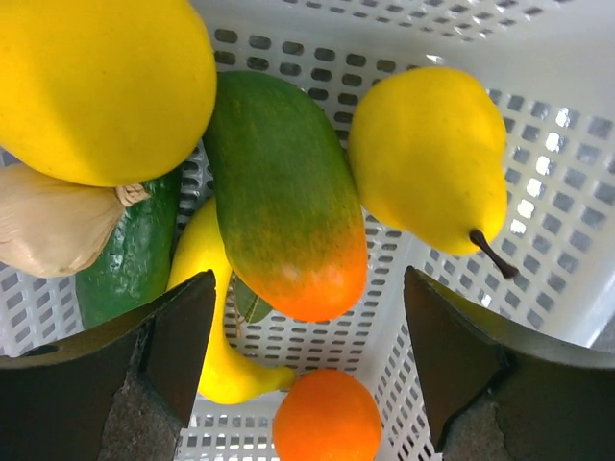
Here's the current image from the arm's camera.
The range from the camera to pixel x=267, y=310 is 24 cm.
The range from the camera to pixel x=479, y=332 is 9 cm.
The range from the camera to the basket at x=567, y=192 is 15 cm.
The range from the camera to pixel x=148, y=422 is 9 cm.
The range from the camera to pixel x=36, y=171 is 13 cm.
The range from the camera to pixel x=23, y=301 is 18 cm.
